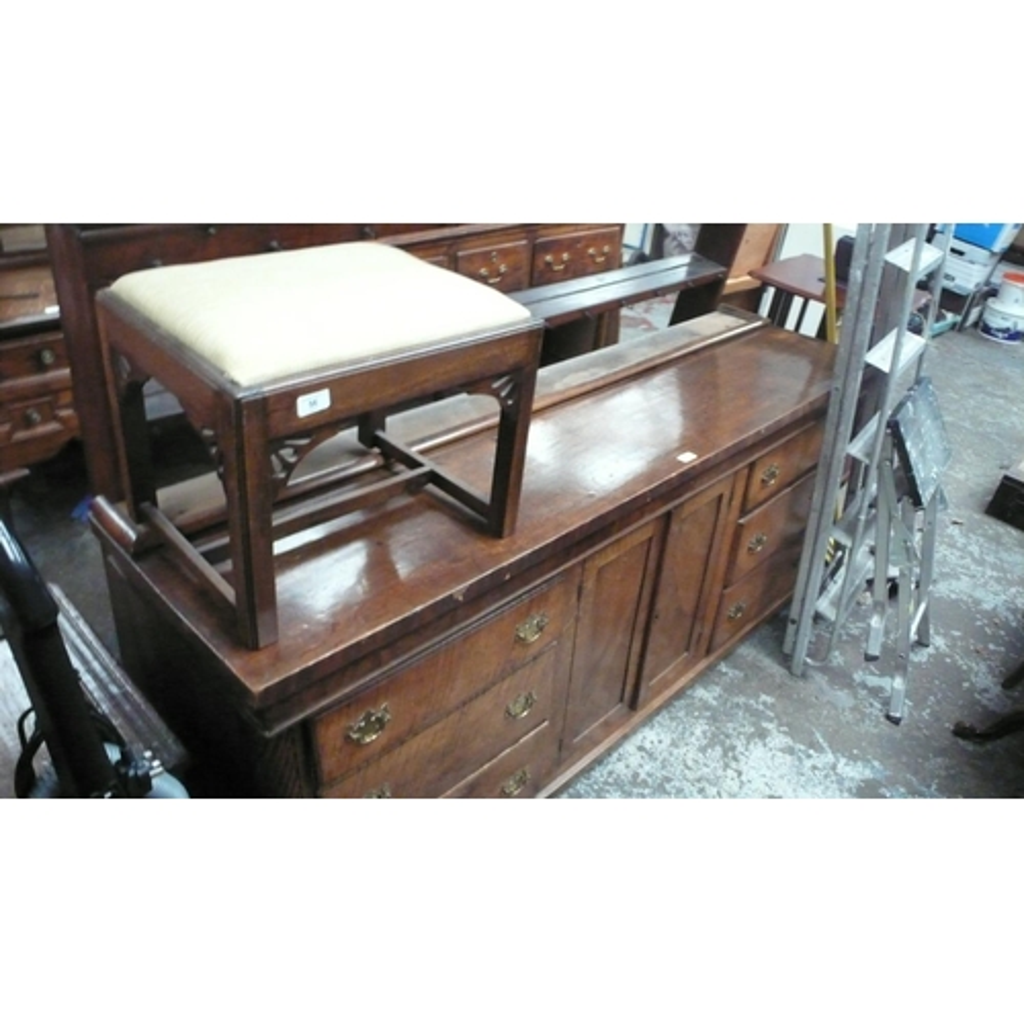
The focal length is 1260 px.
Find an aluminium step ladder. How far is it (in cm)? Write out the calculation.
Location: (869, 457)
Edge pixels: (889, 719), (893, 228)
Span in pixels = sqrt((893 - 889)**2 + (719 - 228)**2) = 491 px
Actual span ~ 118.8 cm
Depth = focal length * actual span / span in pixels = 1260 * 118.8 / 491 = 304.9 cm
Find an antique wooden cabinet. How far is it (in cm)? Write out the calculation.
Location: (519, 607)
Edge pixels: (187, 742), (820, 429)
Span in pixels = sqrt((820 - 187)**2 + (742 - 429)**2) = 706 px
Actual span ~ 137.8 cm
Depth = focal length * actual span / span in pixels = 1260 * 137.8 / 706 = 245.9 cm
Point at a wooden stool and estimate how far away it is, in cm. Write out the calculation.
Location: (310, 386)
Edge pixels: (117, 418), (539, 349)
Span in pixels = sqrt((539 - 117)**2 + (418 - 349)**2) = 428 px
Actual span ~ 64.8 cm
Depth = focal length * actual span / span in pixels = 1260 * 64.8 / 428 = 190.8 cm
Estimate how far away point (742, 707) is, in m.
3.23
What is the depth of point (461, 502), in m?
2.33
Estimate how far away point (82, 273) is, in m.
2.97
